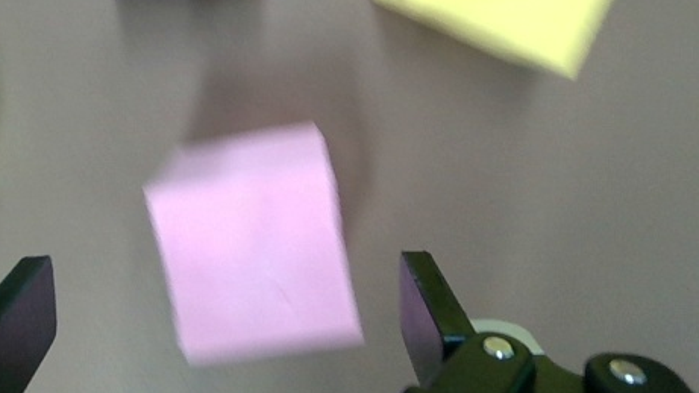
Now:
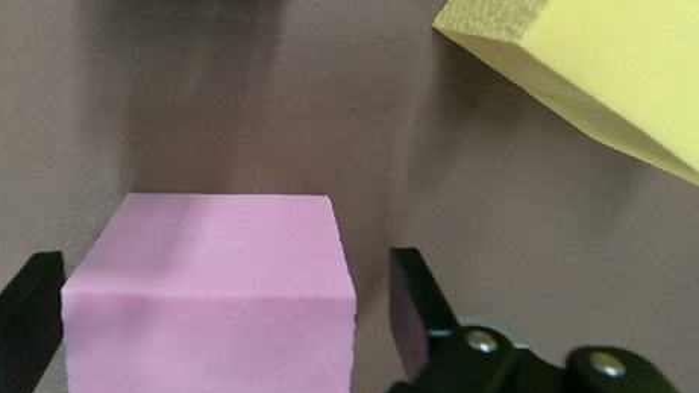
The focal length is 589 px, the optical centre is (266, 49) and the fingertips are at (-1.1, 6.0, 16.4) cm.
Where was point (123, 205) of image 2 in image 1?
[176, 154]
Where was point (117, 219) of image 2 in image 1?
[174, 160]
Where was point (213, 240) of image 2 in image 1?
[239, 159]
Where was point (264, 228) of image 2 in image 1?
[272, 145]
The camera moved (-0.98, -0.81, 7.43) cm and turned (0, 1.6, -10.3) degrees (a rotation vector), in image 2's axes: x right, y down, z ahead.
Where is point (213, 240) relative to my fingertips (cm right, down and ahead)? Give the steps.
Same point in image 1: (239, 159)
Lens distortion: small
With the camera's turn undone = (239, 159) rotated by (0, -1.6, 10.3) degrees = (203, 151)
Disparity in y = 151 - 240 = -89 px
Pixels from centre = 151 - 49 = 102 px
Depth = (focal length × move down - pixels from centre × move ahead) / disparity = (589 × (-0.81) - 102 × 7.43) / (-89) = (-477.09 - 757.86) / (-89) = -1234.95 / (-89) = 13.9 cm
Right of the camera = (x - centre x) × depth / focal length = (213 - 266) × 13.9 / 589 = -1.3 cm
Down from the camera = (y - centre y) × depth / focal length = (240 - 49) × 13.9 / 589 = 4.5 cm
Offset = (right, down, depth) - fingertips = (-1.3, 4.5, 13.9) - (-1.1, 6.0, 16.4) = (-0.2, -1.5, -2.5) cm
Between the fingers? maybe
